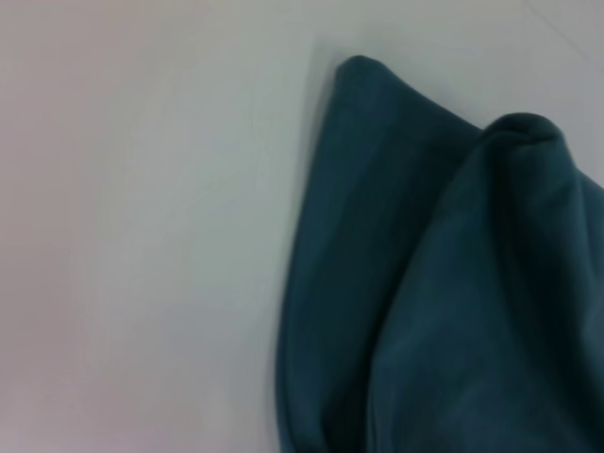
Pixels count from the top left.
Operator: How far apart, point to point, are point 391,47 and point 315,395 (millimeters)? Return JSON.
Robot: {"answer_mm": 159}
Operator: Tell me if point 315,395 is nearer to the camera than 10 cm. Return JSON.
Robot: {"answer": false}
